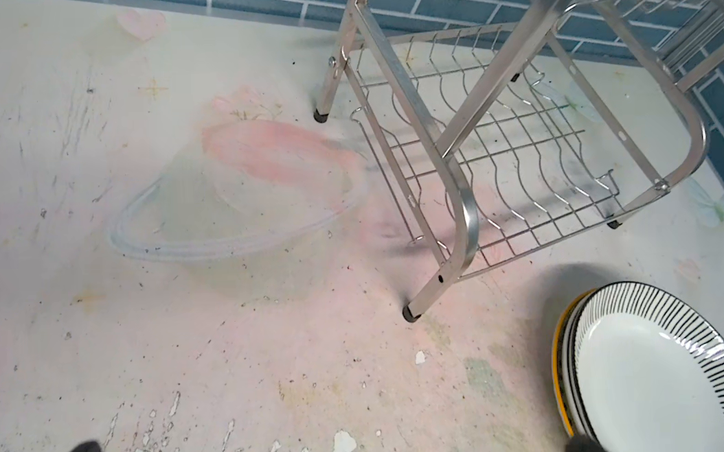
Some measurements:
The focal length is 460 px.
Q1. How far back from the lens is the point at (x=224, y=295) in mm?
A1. roughly 395 millimeters

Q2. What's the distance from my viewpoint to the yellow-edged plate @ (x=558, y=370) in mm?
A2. roughly 431 millimeters

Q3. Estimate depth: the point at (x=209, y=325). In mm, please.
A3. roughly 382 millimeters

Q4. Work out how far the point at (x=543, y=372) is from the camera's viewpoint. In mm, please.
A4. roughly 467 millimeters

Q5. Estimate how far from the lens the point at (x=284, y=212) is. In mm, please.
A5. roughly 446 millimeters

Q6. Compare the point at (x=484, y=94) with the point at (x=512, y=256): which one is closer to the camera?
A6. the point at (x=484, y=94)

